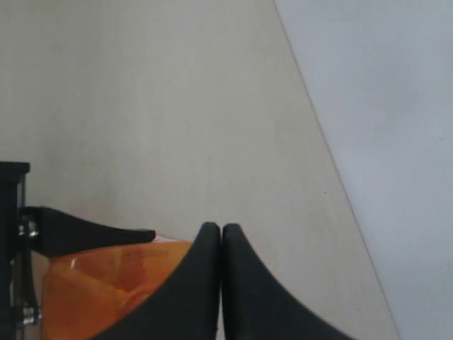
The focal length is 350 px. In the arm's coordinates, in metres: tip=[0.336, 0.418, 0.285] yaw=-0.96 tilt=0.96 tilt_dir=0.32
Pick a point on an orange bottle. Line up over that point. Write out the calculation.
Orange bottle: pixel (112, 283)
Going straight down, the gripper lands at: (115, 319)
Offset right in the image ≈ -0.027 m
Offset up in the image ≈ -0.002 m
Image right, in the arm's axes = (cos(yaw), sin(yaw)) = (cos(-0.96), sin(-0.96)) = (0.574, -0.819)
Image up, in the arm's axes = (-sin(yaw), cos(yaw)) = (0.819, 0.574)
Move = offset right · image right + offset up · image up = -0.027 · (0.574, -0.819) + (-0.002) · (0.819, 0.574) = (-0.017, 0.021) m
Target = tip + move = (0.336, 0.418) + (-0.017, 0.021) = (0.319, 0.439) m
Length of the move = √((-0.017)² + 0.021²) = 0.027 m
Lined up to begin with (within 0.02 m)? 0.027 ≥ 0.02, so no
